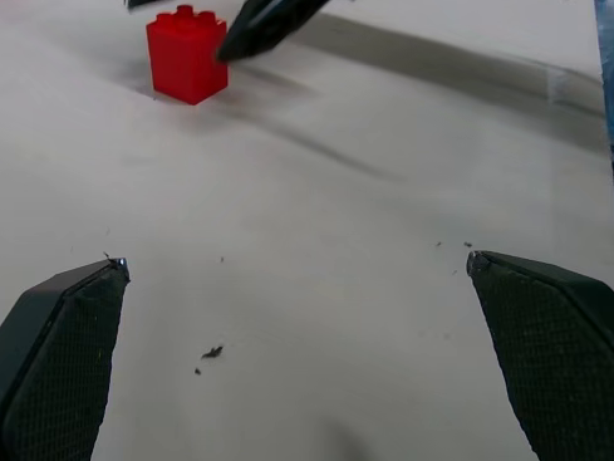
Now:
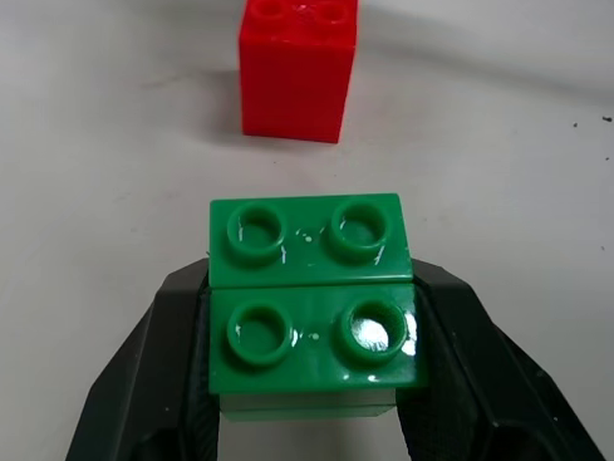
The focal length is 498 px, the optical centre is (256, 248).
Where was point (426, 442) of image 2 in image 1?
on the gripper
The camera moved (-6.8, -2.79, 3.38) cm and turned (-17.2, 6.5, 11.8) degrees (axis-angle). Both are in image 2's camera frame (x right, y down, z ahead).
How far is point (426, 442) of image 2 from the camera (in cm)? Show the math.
Match in image 1: it moves with the camera, so can't triangulate
Depth by eye ~ 7.4 cm
